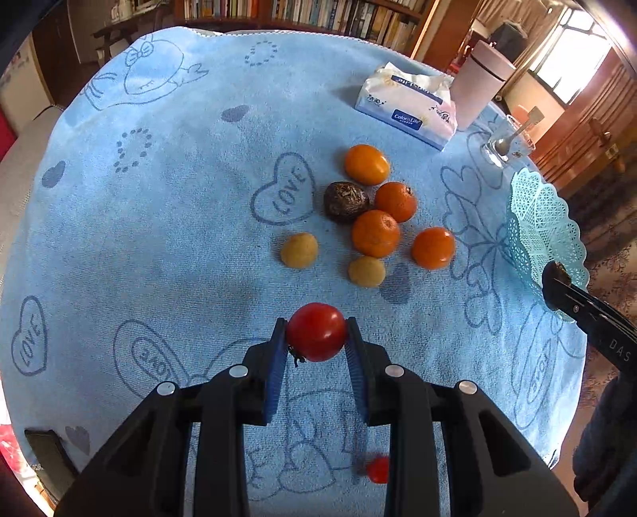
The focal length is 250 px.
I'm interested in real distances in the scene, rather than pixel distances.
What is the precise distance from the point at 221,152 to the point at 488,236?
0.31 m

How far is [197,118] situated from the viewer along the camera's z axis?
221 millimetres

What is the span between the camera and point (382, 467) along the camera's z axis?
140 millimetres

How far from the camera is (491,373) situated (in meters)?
0.19

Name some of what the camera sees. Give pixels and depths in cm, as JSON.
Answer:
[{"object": "red tomato", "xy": [316, 332], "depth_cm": 10.5}, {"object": "blue cloth", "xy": [159, 239], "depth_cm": 17.7}]

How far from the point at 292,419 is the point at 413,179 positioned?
257 millimetres

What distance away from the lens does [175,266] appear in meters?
0.17

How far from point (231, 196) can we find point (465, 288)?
24.0 centimetres

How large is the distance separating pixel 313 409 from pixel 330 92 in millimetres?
354

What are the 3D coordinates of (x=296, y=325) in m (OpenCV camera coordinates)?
(-0.009, 0.028, 0.108)

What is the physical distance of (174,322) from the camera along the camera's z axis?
0.527ft

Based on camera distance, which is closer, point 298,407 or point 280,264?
point 298,407

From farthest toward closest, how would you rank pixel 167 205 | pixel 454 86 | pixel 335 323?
pixel 454 86
pixel 167 205
pixel 335 323

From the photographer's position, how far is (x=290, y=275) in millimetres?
189

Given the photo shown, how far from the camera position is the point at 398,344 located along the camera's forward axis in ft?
0.61

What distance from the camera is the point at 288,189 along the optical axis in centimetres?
21.3

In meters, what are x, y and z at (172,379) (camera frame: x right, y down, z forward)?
(-0.108, 0.088, 0.147)

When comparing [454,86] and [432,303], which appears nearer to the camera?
[432,303]
